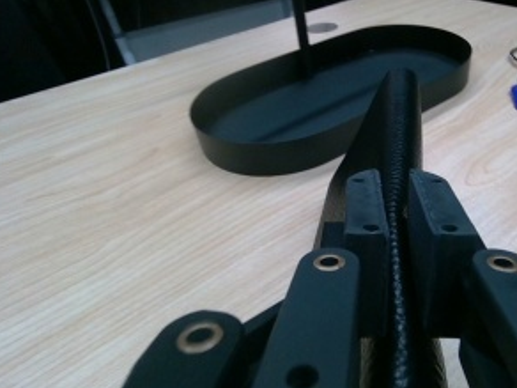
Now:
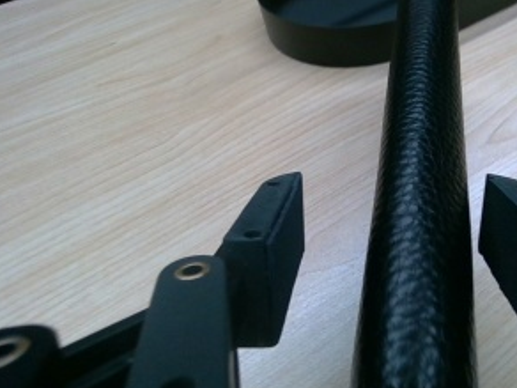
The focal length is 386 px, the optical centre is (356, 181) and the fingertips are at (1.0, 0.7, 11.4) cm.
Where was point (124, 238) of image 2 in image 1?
[33, 360]
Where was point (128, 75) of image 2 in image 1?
[60, 189]
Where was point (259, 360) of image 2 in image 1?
out of view
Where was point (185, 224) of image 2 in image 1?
[100, 340]
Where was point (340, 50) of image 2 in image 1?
[264, 161]
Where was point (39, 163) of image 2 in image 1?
out of view
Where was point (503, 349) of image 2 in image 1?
out of view
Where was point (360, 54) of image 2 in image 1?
[282, 164]
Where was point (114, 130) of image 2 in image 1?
[38, 245]
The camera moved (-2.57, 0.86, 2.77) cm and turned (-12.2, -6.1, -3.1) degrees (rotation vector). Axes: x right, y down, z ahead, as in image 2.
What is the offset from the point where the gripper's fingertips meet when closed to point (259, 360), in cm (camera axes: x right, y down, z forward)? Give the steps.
Same point in image 1: out of view, so can't triangulate
Estimated depth ≈ 15.0 cm
Right of the camera = (x − centre x) × depth / focal length = (259 − 356) × 15.0 / 386 = -3.8 cm
Down from the camera = (y − centre y) × depth / focal length = (360 − 181) × 15.0 / 386 = 7.0 cm
Offset = (right, down, depth) − fingertips = (-3.8, 7.0, 15.0) − (1.0, 0.7, 11.4) = (-4.8, 6.3, 3.6) cm
Between the fingers? no
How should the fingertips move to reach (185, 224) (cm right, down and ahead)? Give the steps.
Same point in image 1: (100, 340)
Lens distortion: small
With the camera's turn undone = (100, 340) rotated by (12.2, 6.1, 3.1) degrees = (162, 233)
Shift in x = 162 − 185 = -23 px
Pixels from centre = 162 − 356 = -194 px
Depth = (focal length × move right − pixels from centre × move ahead) / shift = (386 × (-2.57) − (-194) × 2.77) / (-23) = (-992.02 − (-537.38)) / (-23) = -454.64 / (-23) = 19.8 cm
Right of the camera = (x − centre x) × depth / focal length = (185 − 356) × 19.8 / 386 = -8.8 cm
Down from the camera = (y − centre y) × depth / focal length = (224 − 181) × 19.8 / 386 = 2.2 cm
Offset = (right, down, depth) − fingertips = (-8.8, 2.2, 19.8) − (1.0, 0.7, 11.4) = (-9.8, 1.5, 8.4) cm
Between the fingers? no
